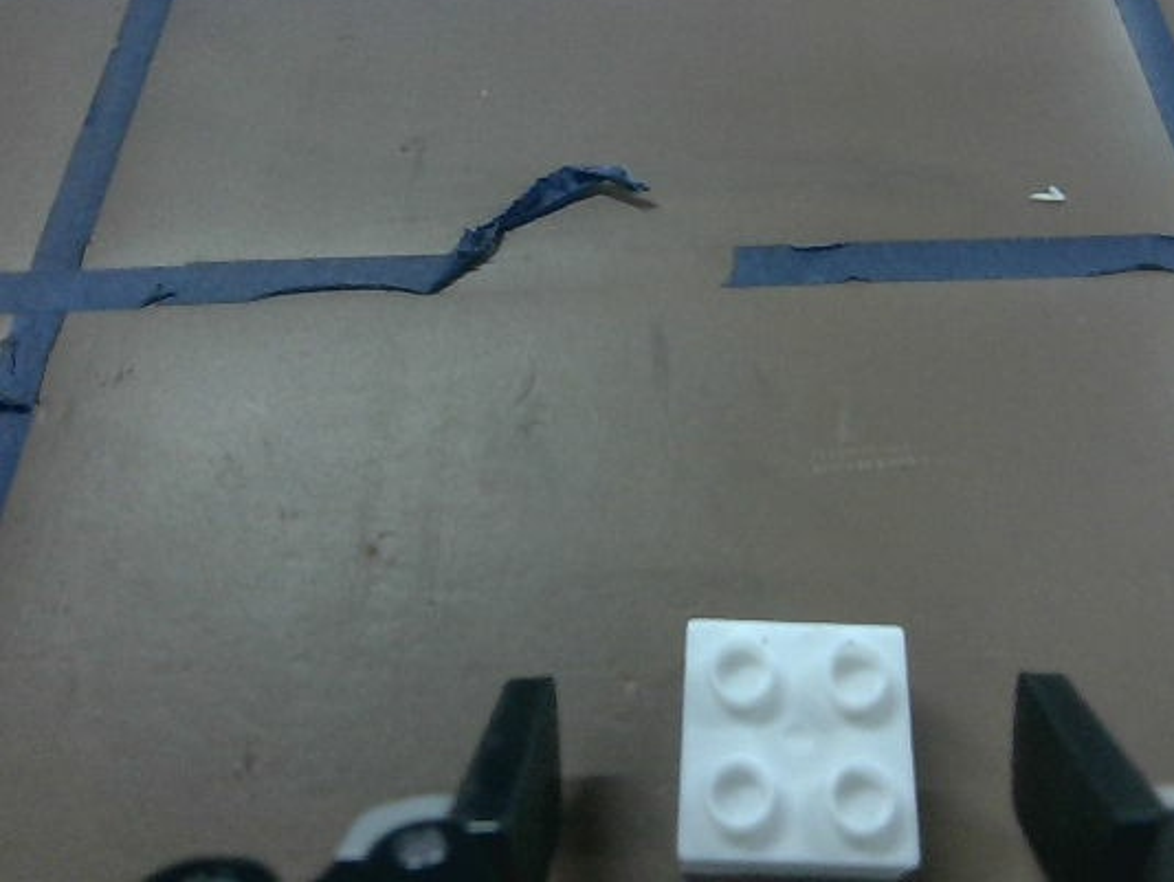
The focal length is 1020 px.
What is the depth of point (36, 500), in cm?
17.9
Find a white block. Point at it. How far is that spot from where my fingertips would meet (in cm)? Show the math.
Where the fingertips would meet: at (783, 722), depth ≈ 16.0 cm
White block: at (799, 740), depth ≈ 13.9 cm
Forward = object depth − fingertip depth = 13.9 − 16.0 = -2.1 cm
Right of the fingertips ≈ 0.1 cm
Down from the fingertips ≈ -0.5 cm
Straight-line distance = √(forward² + right² + down²) = √((-2.1)² + 0.1² + (-0.5)²) = 2.2 cm
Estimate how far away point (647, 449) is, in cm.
18.5
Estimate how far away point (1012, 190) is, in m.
0.218
